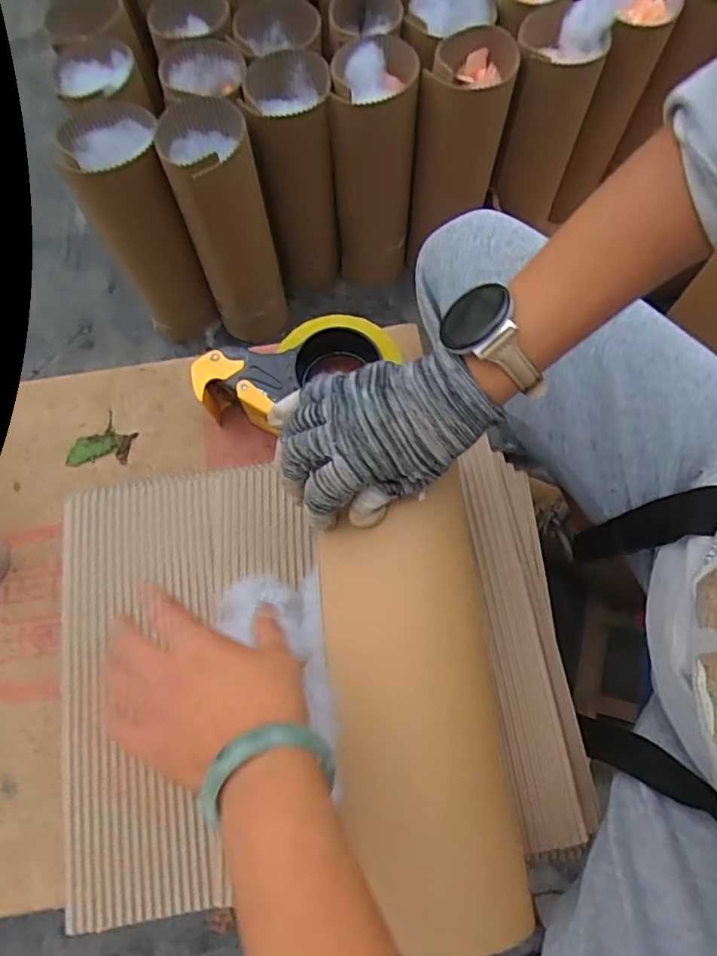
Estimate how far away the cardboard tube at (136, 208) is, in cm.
69.2
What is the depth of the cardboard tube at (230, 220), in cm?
69.5
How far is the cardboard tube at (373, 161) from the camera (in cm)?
73.9
